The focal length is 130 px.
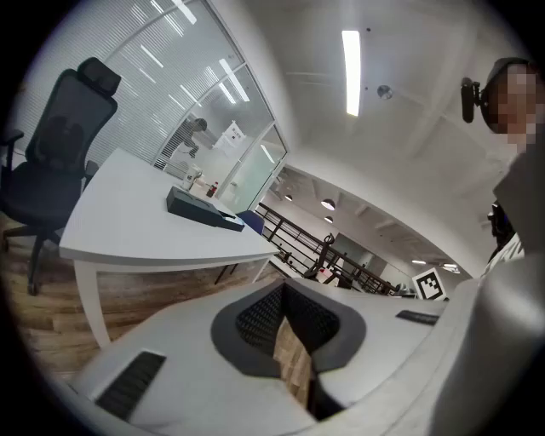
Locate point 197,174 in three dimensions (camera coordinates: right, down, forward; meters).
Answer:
(-0.580, -0.281, 0.791)

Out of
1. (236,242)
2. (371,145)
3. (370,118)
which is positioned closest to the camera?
(236,242)

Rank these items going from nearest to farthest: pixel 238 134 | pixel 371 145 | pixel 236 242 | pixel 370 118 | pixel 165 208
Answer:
pixel 165 208 → pixel 236 242 → pixel 238 134 → pixel 370 118 → pixel 371 145

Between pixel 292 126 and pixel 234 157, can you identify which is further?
pixel 292 126

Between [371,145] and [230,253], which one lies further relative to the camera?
[371,145]

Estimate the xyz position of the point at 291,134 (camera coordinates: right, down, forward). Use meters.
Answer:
(0.262, -1.754, 2.509)

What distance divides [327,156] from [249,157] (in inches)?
68.87

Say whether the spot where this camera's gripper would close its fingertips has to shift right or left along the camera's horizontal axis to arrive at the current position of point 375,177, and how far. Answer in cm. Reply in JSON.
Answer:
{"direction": "right", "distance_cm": 195.9}

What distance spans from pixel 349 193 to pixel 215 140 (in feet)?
8.366

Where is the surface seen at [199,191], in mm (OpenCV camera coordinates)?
(-584, -173, 843)

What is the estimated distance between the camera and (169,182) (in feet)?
2.297

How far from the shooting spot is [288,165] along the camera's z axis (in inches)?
119.64

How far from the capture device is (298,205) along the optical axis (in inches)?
216.05

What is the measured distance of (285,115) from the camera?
2.069 metres

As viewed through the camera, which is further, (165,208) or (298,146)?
(298,146)

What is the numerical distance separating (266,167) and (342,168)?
5.374ft

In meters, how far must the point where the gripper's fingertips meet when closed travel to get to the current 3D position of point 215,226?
0.568

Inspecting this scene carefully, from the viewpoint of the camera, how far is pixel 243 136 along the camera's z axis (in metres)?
1.736

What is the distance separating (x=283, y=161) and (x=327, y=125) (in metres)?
1.463

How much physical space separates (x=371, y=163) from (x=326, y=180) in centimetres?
107.6

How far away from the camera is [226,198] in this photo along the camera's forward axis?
7.374 ft

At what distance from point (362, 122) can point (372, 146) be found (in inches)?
23.43

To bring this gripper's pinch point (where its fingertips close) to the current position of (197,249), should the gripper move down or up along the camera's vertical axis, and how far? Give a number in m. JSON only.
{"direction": "down", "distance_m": 0.051}

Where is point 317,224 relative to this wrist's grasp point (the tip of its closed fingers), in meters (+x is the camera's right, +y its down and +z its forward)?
(1.525, 0.338, 4.978)

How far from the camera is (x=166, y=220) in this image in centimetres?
34.8

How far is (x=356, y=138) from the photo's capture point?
2.496 metres

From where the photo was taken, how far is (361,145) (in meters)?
2.434
